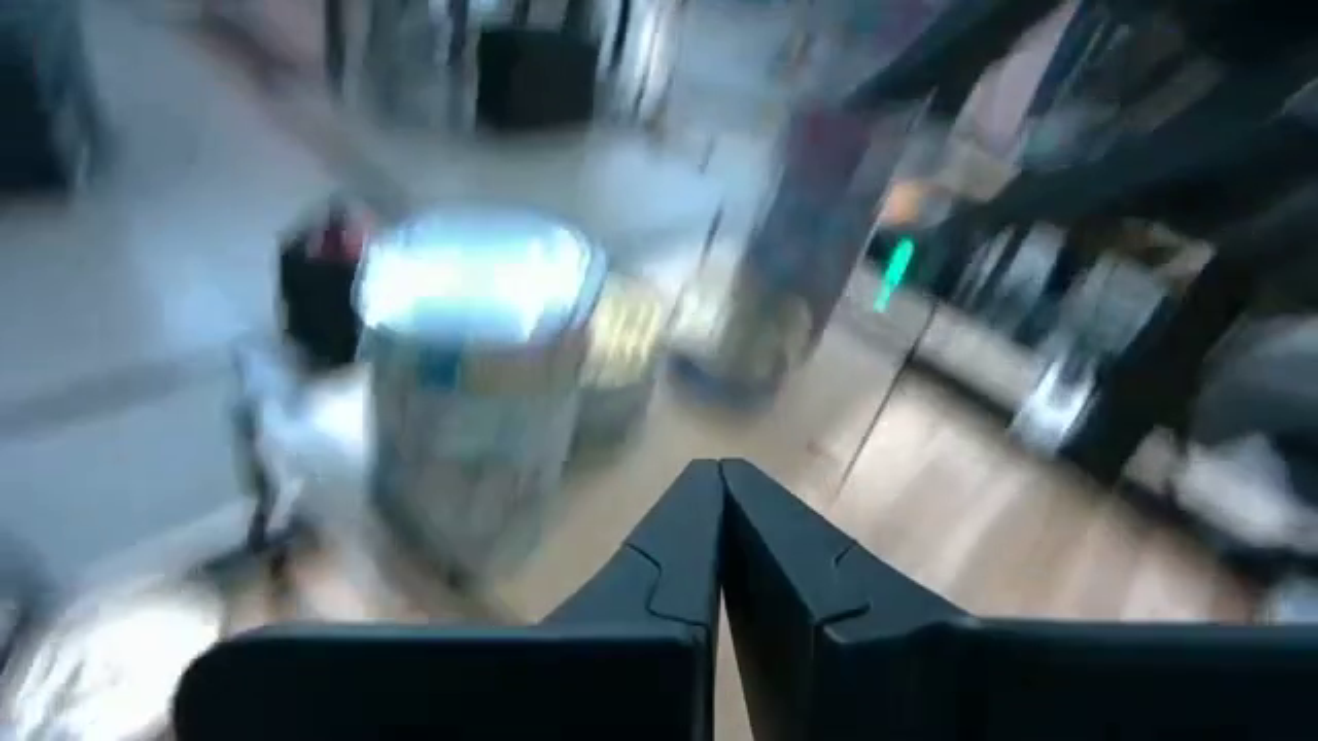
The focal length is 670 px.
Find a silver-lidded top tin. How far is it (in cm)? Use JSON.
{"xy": [482, 276], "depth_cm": 24.5}
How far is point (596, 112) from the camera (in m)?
3.901
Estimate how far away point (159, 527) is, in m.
1.372
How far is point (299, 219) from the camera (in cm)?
243.6
